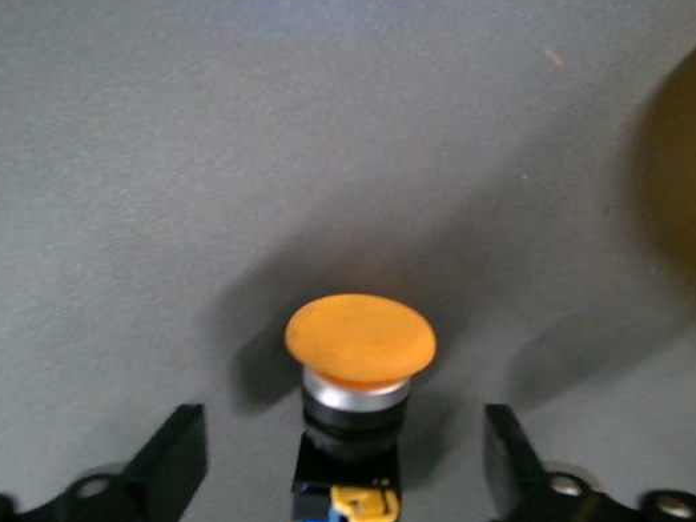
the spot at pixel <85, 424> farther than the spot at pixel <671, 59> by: 43 millimeters.
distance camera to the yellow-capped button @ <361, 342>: 128 millimeters.
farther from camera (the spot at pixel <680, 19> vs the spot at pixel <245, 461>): The spot at pixel <245, 461>.
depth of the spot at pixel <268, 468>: 175 millimeters.
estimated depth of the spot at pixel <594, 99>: 132 millimeters.
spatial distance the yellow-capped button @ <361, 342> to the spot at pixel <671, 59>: 108 millimeters.
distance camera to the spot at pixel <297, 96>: 135 millimeters.
